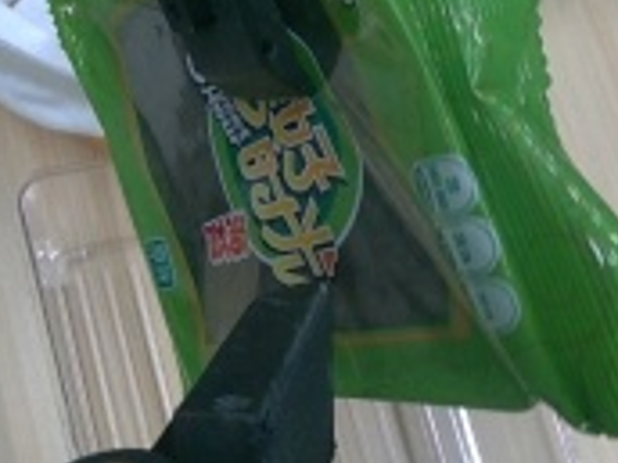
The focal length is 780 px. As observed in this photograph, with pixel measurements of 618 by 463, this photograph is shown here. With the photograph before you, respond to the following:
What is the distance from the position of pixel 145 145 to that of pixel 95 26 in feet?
0.111

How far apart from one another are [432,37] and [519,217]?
0.030m

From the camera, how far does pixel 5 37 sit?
264 mm

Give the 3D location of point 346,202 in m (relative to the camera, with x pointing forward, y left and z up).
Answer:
(0.146, -0.007, 0.005)

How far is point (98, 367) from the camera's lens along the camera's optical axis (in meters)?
0.317

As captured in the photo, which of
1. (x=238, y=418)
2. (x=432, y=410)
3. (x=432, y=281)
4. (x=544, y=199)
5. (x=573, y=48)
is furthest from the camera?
(x=573, y=48)

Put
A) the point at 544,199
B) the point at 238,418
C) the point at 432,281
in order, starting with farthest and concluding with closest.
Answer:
the point at 432,281 → the point at 544,199 → the point at 238,418

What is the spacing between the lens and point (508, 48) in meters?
0.118

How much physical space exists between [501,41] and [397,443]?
0.239 meters

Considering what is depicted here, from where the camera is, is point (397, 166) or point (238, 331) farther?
point (397, 166)

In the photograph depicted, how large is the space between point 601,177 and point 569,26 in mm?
87

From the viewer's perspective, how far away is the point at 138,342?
322 millimetres

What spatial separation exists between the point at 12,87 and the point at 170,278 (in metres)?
0.119

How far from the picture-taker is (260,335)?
0.281ft

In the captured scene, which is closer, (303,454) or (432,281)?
(303,454)

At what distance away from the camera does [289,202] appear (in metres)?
0.159

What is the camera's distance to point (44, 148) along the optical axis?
34.3 cm

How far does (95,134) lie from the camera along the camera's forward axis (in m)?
0.279

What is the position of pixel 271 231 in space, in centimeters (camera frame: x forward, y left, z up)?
(16.6, 0.7, 0.0)

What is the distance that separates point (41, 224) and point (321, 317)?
0.862 feet

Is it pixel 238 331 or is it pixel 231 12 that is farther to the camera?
pixel 231 12

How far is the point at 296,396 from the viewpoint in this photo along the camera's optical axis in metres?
0.080

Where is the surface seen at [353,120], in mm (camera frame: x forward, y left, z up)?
(138, -8, 19)
